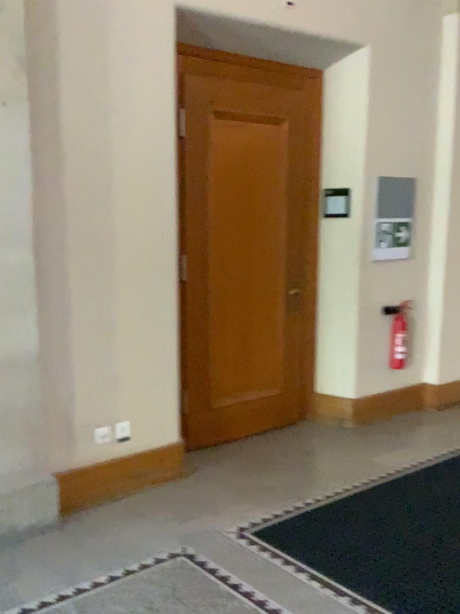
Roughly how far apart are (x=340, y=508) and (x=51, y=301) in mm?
1847

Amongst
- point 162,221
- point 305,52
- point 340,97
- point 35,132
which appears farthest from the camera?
point 340,97

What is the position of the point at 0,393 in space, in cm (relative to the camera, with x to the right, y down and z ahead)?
(-108, 41, 317)

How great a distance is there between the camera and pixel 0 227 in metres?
3.09

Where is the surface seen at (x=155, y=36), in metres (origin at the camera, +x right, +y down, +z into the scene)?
(-0.39, -1.41, 3.61)

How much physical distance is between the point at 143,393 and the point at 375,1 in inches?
119

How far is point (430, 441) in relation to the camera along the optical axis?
4632 millimetres

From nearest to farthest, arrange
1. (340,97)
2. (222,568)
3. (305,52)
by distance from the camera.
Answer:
(222,568) → (305,52) → (340,97)

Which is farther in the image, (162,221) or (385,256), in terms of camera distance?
(385,256)

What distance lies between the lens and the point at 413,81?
4.97 metres

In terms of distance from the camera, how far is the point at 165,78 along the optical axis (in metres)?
3.68

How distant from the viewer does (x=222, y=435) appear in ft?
15.1

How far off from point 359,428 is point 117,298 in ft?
7.21

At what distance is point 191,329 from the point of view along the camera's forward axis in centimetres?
435

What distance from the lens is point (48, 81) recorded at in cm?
327

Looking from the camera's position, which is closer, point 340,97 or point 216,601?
point 216,601

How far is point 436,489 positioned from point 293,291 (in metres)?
1.71

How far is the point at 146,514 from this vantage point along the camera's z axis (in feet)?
11.4

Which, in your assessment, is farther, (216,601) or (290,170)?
(290,170)

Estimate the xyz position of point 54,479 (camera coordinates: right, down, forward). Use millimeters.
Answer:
(-888, 872, 3401)

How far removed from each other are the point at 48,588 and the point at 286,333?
2.60 meters

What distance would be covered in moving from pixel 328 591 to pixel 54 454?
5.04 ft

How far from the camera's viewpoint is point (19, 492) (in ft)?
10.7
